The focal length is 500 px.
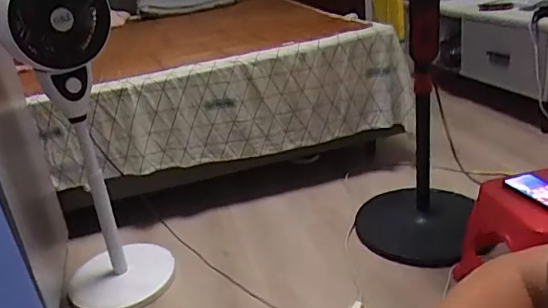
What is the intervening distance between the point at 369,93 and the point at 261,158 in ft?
1.391

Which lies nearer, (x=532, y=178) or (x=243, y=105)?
(x=532, y=178)

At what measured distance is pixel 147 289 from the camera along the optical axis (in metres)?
1.388

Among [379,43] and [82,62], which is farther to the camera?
[379,43]

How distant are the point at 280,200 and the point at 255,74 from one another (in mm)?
418

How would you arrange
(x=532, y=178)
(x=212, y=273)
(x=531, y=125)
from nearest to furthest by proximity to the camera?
(x=532, y=178) → (x=212, y=273) → (x=531, y=125)

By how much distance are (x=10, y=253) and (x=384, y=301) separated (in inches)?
33.43

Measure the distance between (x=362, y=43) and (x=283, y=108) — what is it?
0.350 m

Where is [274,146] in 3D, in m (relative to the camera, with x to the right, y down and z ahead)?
(0.001, -0.026, 1.692)

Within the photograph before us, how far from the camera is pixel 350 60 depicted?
166.8 cm

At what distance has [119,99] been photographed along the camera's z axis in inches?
60.93

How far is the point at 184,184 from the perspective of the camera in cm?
168.9

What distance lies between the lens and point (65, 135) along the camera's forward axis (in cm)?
151.8

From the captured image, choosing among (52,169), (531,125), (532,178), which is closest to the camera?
(532,178)

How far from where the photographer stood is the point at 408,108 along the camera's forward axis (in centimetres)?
176.8

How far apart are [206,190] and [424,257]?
758 millimetres

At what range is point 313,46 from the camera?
1.657 metres

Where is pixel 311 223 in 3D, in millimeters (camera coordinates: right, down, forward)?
(107, 198, 1447)

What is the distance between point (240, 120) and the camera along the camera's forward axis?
1654 mm

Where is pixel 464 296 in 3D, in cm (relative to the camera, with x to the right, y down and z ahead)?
(13.3, 10.0, 36.4)

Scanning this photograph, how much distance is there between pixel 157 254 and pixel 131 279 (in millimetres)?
102

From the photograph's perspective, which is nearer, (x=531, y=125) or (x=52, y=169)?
(x=52, y=169)

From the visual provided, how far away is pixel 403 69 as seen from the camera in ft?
5.736
